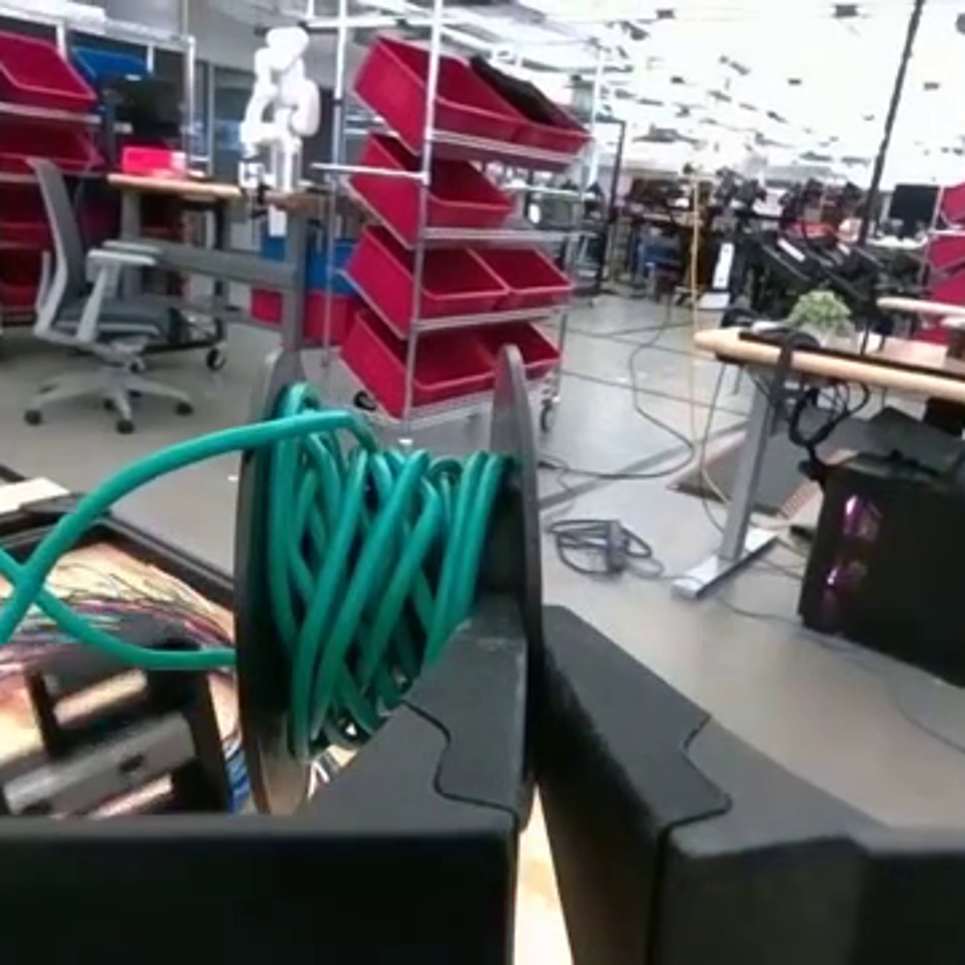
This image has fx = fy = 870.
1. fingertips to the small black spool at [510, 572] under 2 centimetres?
yes
